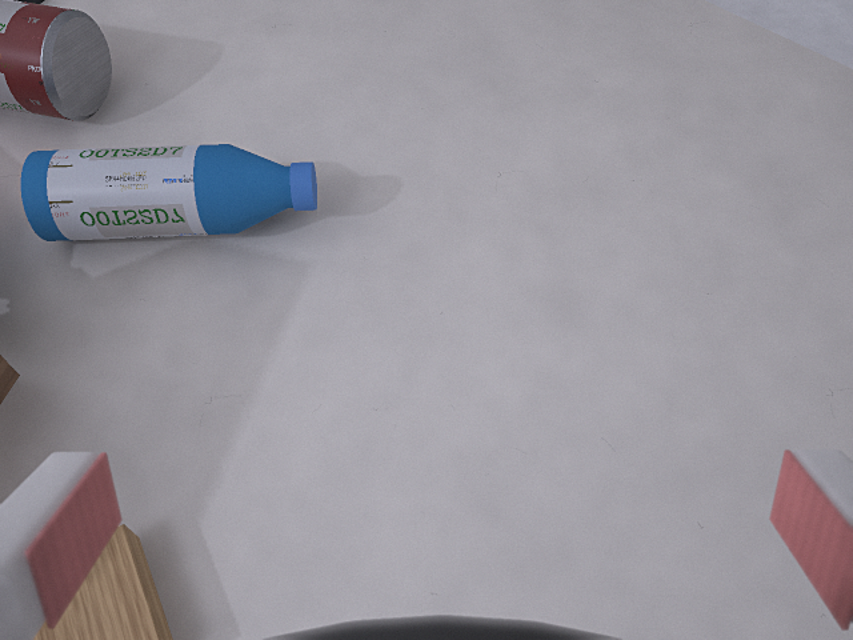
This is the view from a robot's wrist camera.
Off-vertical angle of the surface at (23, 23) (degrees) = 78
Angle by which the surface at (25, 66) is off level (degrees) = 56
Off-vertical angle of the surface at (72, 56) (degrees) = 0
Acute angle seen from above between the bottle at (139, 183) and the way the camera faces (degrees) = 86
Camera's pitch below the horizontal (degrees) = 56
